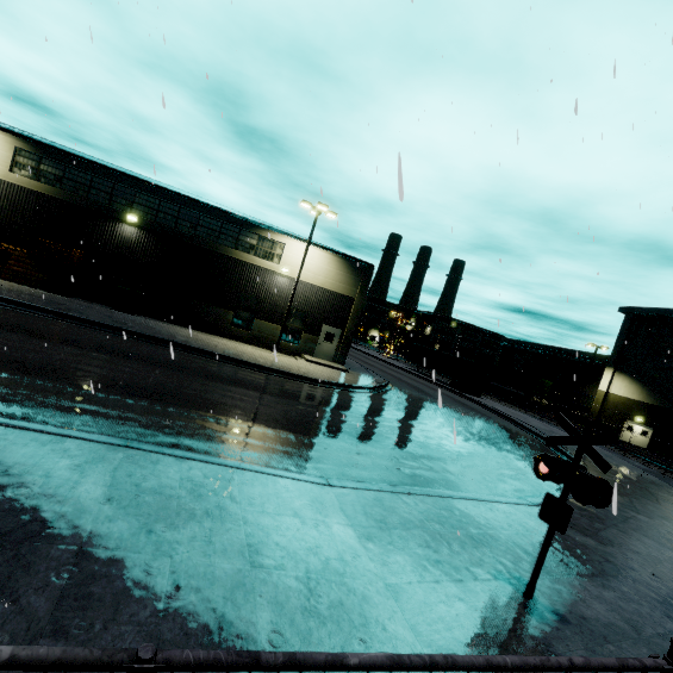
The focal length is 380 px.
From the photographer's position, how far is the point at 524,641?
4646 mm

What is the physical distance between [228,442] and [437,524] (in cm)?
467

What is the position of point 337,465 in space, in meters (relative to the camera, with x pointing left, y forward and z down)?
(-0.02, 9.26, 3.16)

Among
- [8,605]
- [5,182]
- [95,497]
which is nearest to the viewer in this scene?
[8,605]

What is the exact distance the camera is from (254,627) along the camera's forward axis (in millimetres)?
3554

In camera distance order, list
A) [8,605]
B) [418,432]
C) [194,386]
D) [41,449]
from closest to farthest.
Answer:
[8,605] → [41,449] → [194,386] → [418,432]

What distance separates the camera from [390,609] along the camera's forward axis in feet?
14.5

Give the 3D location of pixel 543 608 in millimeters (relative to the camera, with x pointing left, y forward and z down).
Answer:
(-2999, 5507, 3946)

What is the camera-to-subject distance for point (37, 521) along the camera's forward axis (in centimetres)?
396

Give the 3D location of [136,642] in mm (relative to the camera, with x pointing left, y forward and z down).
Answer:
(1643, 3024, 2513)

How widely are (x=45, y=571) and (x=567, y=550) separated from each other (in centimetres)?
899

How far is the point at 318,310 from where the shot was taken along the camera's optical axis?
2742cm

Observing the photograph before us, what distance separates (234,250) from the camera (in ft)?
83.1

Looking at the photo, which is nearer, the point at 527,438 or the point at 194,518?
the point at 194,518

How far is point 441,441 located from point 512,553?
880 centimetres

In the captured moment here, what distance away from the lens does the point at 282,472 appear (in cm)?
713

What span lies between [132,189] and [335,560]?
995 inches

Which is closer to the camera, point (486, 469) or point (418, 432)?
point (486, 469)

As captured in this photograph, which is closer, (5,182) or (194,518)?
(194,518)

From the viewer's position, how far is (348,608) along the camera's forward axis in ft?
13.8

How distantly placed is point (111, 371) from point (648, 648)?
41.5ft

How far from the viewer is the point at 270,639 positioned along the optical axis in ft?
11.4

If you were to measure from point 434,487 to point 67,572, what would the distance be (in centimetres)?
837
